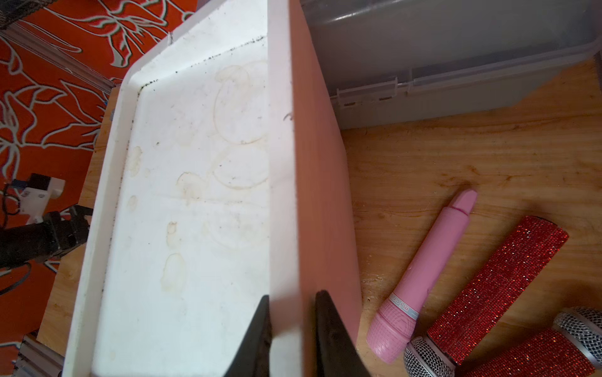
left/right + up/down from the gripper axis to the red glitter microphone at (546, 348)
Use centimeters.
right 26 cm and down 16 cm

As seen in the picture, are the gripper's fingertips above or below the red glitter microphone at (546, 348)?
above

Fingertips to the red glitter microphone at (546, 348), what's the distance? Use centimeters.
31 cm

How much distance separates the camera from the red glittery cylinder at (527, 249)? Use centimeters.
24 cm

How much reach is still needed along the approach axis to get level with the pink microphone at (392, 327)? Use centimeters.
10 cm

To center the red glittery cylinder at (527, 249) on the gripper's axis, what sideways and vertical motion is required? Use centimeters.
right 26 cm and down 8 cm

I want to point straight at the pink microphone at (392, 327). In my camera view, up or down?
down

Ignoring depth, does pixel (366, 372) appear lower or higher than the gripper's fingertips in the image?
lower

